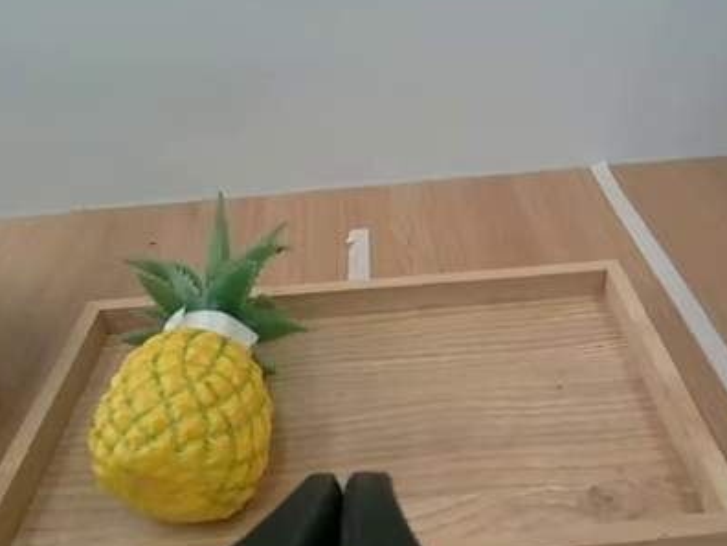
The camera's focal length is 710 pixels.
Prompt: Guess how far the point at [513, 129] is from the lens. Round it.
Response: The point at [513, 129] appears at a camera distance of 47 centimeters.

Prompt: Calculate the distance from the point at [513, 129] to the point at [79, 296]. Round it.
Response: The actual distance between the point at [513, 129] and the point at [79, 296] is close to 29 centimeters.

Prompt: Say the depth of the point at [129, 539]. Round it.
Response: The camera is separated from the point at [129, 539] by 25 centimeters.

